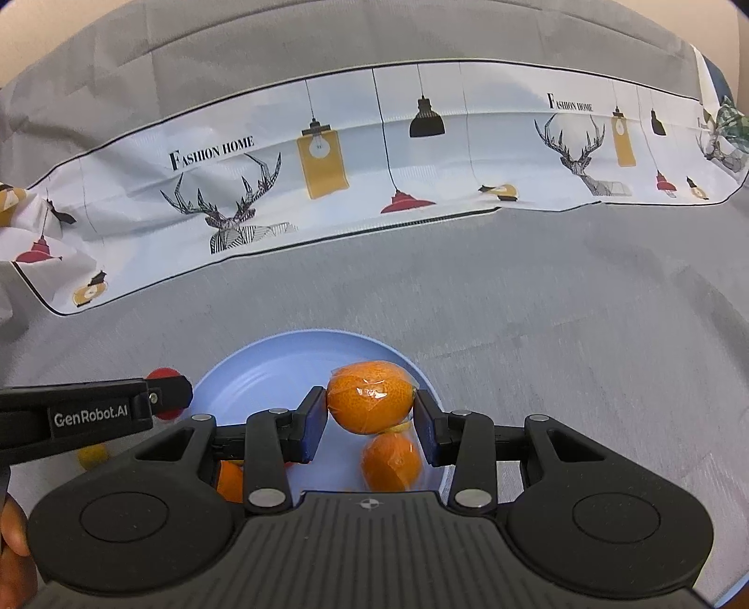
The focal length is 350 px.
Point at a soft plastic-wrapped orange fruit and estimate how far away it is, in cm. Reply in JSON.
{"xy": [370, 396], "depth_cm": 13.1}
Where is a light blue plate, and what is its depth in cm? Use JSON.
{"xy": [274, 371], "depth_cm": 27.6}
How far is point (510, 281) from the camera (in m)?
0.339
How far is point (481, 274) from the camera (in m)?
0.350
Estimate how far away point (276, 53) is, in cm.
37.9
